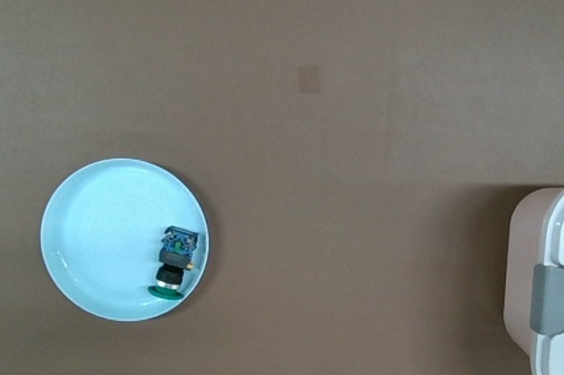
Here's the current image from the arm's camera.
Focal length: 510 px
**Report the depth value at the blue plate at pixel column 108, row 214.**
Approximately 584 millimeters

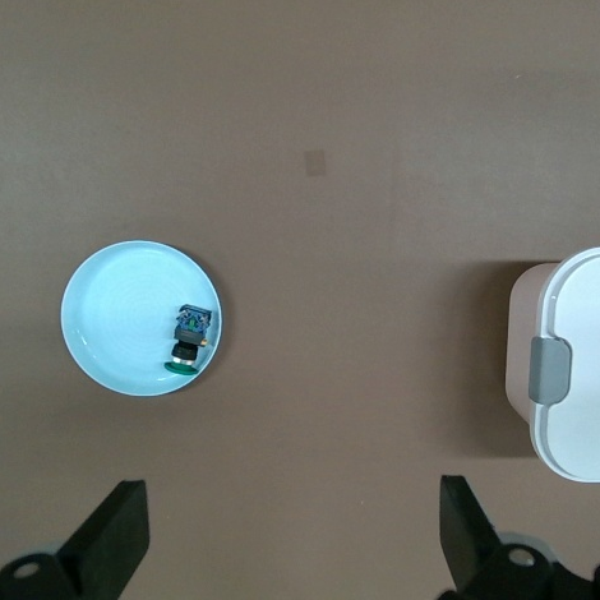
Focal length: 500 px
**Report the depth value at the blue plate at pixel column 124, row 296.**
Approximately 591 millimeters

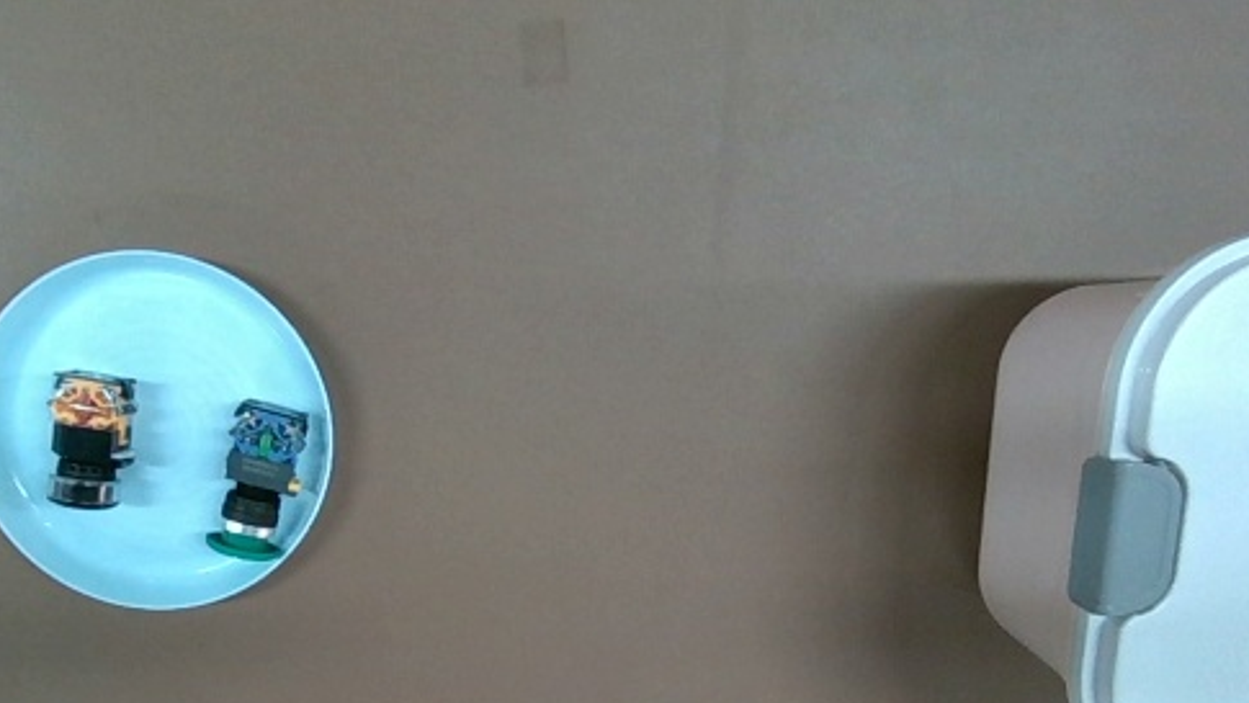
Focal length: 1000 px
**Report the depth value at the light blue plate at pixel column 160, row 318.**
Approximately 511 millimeters

